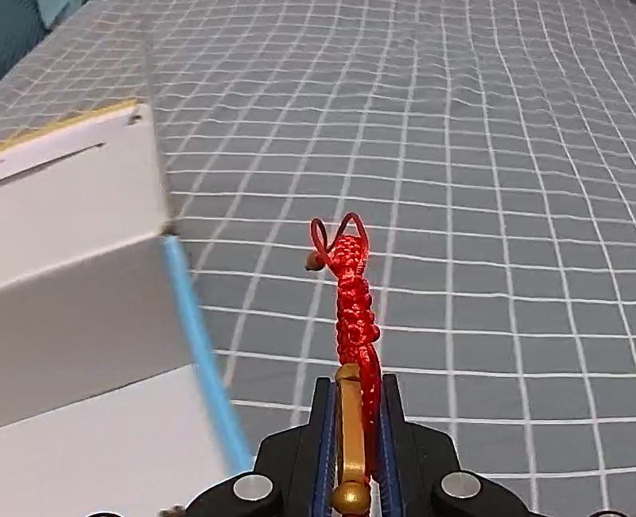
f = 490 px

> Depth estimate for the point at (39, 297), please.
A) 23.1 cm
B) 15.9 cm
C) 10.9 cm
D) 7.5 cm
A)
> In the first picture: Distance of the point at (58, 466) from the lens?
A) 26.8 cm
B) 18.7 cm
A)
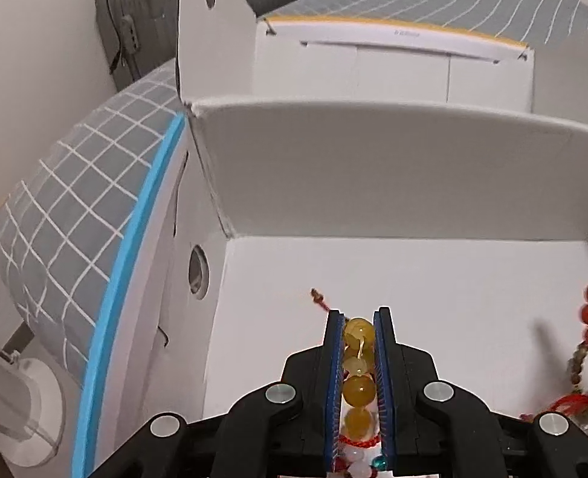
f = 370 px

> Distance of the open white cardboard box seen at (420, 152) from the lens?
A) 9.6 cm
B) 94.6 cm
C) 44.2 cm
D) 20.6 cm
D)
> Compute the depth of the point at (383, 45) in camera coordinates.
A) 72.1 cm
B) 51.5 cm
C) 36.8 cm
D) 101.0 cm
C)
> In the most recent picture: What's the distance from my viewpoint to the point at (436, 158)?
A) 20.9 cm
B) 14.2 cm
A)
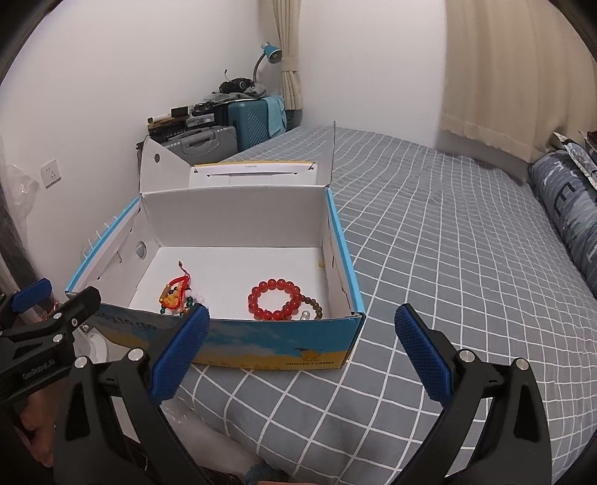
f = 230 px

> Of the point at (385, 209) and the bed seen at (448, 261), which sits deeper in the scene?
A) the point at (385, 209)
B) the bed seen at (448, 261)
A)
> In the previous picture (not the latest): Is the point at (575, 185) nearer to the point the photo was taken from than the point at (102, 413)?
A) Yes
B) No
B)
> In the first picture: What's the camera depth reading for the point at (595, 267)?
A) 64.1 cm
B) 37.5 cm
B)
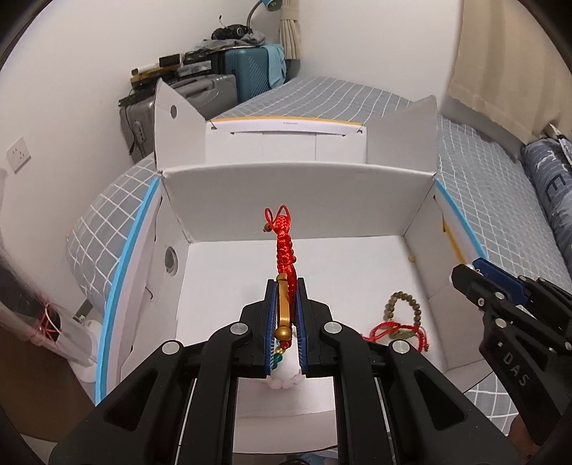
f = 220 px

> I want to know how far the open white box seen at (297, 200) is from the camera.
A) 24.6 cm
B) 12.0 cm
A)
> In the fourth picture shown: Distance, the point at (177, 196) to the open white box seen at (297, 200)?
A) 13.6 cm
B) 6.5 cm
A)
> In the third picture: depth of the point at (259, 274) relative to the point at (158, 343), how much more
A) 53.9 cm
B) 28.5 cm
B)
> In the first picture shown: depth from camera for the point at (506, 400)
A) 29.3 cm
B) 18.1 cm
A)
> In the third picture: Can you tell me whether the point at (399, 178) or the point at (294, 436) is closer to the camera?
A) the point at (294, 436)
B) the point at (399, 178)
A)
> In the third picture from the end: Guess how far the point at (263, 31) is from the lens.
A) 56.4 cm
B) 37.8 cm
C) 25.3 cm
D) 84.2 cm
B)
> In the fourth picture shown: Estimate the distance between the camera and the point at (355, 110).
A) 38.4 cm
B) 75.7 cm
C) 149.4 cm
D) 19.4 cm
B)
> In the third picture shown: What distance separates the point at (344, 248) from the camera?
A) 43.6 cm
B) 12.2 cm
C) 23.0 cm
C)
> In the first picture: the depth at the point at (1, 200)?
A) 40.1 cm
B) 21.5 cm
A)
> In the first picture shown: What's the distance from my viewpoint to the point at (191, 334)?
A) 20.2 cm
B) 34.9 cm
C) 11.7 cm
A)
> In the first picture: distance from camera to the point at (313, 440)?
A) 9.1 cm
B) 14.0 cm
A)
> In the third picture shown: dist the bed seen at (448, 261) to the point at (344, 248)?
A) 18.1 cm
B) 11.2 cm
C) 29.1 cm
C)
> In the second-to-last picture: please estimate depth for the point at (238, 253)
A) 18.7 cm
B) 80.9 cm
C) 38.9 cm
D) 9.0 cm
C)
